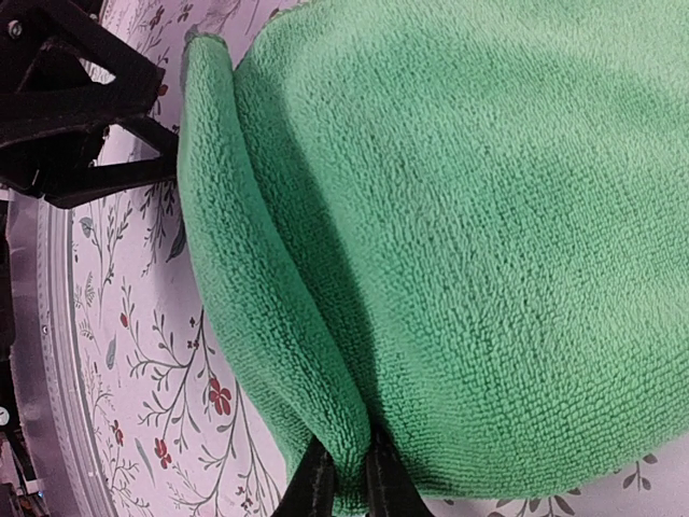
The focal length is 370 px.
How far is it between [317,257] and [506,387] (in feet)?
0.186

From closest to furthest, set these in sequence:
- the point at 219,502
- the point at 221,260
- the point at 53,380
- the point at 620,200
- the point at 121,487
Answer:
the point at 620,200 → the point at 221,260 → the point at 219,502 → the point at 121,487 → the point at 53,380

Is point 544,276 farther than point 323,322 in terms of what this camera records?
No

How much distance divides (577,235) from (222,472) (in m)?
0.159

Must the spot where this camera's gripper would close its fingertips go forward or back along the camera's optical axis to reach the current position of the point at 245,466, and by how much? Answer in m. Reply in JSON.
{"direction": "forward", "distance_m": 0.035}

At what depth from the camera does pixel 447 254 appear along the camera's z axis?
0.079 metres

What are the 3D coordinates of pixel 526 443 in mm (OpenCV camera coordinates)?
(40, 42, 68)

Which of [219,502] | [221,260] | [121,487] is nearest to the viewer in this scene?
[221,260]

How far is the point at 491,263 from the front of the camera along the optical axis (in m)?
0.075

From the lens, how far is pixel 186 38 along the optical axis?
0.168m

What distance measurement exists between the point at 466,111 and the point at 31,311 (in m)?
0.494

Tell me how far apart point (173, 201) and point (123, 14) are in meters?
0.246

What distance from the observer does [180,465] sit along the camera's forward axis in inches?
6.05

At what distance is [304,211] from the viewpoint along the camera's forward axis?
9.7cm

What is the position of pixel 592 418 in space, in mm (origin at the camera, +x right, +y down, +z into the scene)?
(52, 35, 61)

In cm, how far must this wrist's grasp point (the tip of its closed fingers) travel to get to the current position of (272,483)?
5.3

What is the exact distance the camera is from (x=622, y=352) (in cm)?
6.0

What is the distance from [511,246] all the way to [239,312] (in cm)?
6.4

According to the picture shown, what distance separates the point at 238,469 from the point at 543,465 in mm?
118

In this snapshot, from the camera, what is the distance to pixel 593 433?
0.197 feet

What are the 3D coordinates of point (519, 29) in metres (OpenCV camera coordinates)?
(0.043, -0.056, 0.072)

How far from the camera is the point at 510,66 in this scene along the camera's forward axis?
0.240 ft

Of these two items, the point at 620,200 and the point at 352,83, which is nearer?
the point at 620,200

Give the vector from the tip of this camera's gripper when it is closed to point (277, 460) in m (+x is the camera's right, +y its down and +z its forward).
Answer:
(-0.027, 0.023, 0.026)

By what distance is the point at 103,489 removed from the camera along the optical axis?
0.221m

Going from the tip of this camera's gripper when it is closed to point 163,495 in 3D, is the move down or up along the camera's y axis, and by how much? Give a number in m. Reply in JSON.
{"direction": "down", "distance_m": 0.089}
